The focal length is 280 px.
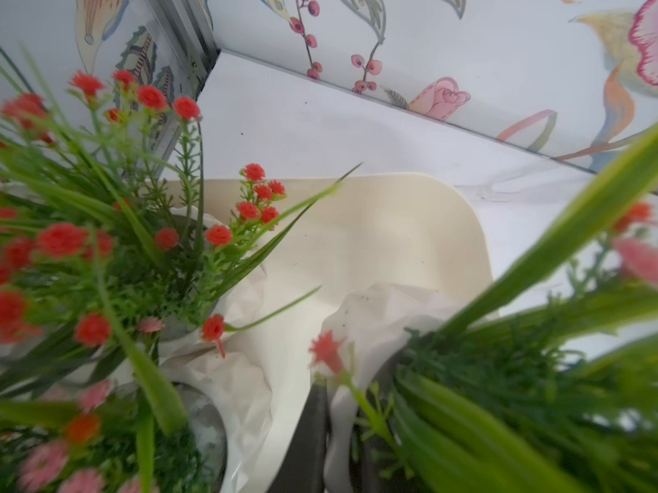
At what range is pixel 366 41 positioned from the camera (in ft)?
0.836

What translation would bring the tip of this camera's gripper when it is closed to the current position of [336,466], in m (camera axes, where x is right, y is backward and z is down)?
(-0.004, 0.025, 0.003)

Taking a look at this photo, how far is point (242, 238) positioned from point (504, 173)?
11.04 inches

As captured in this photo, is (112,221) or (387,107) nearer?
(112,221)

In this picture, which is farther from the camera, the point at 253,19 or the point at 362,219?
the point at 253,19

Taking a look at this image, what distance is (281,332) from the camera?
9.30 inches

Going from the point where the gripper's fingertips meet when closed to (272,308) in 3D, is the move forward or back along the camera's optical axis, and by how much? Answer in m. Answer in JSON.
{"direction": "forward", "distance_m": 0.144}

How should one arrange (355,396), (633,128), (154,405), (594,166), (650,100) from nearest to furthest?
(355,396), (154,405), (650,100), (633,128), (594,166)

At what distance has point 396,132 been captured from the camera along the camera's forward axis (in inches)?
11.11

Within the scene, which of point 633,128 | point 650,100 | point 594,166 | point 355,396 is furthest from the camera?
point 594,166

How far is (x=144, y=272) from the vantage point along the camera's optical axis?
0.406ft

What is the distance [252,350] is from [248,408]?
0.212ft

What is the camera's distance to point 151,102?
0.111 meters

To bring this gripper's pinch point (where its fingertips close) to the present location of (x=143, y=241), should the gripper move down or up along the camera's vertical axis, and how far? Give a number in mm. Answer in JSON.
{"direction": "up", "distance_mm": 50}

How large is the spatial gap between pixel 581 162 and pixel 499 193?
117 millimetres

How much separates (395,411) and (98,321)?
9.0cm

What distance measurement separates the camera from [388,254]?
251 mm

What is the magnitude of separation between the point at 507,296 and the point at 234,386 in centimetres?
15.8

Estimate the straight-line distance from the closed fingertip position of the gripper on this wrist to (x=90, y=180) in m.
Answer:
0.126

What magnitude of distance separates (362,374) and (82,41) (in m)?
0.310

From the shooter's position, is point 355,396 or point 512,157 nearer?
point 355,396

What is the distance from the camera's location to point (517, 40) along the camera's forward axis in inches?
8.25

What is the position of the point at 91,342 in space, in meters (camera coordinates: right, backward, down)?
(-0.070, -0.087, 0.027)

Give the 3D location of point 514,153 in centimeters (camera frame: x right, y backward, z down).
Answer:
(19.9, -28.3, -9.3)

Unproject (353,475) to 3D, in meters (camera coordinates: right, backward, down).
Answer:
(0.006, -0.070, 0.053)

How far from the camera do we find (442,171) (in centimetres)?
27.5

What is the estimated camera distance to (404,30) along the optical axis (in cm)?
23.4
